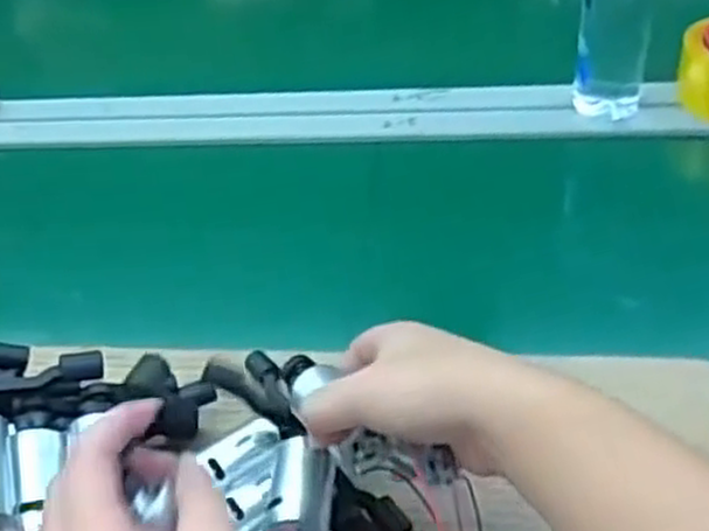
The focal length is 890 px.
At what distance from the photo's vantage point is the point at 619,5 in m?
0.764

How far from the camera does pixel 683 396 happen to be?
0.577m

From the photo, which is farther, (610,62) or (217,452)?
(610,62)

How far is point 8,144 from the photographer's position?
0.941 metres

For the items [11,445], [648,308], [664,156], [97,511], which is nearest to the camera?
[97,511]

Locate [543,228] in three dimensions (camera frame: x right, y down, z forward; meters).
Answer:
(0.210, -0.041, 0.994)

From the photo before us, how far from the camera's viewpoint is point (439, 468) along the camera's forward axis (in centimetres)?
46.2

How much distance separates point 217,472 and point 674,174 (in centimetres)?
60.6

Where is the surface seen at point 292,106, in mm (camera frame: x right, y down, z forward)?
(-65, -166, 932)

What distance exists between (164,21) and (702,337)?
44.13 inches

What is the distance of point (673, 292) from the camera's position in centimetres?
100.9

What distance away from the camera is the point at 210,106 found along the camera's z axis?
95.5cm

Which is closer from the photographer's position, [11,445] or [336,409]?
[336,409]

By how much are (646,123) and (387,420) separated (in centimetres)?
53.1

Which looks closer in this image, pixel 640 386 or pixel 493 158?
pixel 640 386

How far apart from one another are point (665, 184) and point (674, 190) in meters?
0.012

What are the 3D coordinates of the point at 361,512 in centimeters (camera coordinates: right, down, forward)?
(0.4, 14.6, 52.6)

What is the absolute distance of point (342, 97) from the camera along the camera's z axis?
93.0 cm

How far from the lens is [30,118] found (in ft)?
3.089

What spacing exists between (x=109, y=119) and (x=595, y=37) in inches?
19.86

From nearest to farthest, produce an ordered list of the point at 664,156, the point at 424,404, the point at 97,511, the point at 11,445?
1. the point at 97,511
2. the point at 424,404
3. the point at 11,445
4. the point at 664,156

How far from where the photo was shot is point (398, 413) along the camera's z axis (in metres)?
0.416

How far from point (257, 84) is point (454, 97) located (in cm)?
85.1
